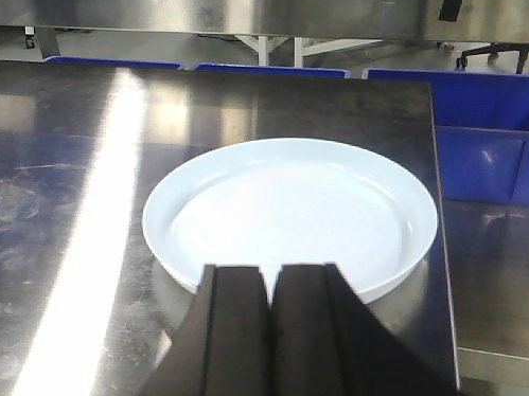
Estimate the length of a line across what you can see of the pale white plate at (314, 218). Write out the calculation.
Physical size ≈ 18.2 cm
Edges: (144, 209), (436, 226)
Apparent size = √((436 - 144)² + (226 - 209)²) = 292 px
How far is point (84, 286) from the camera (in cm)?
30.7
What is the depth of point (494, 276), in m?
0.867
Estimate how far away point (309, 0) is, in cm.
56.8
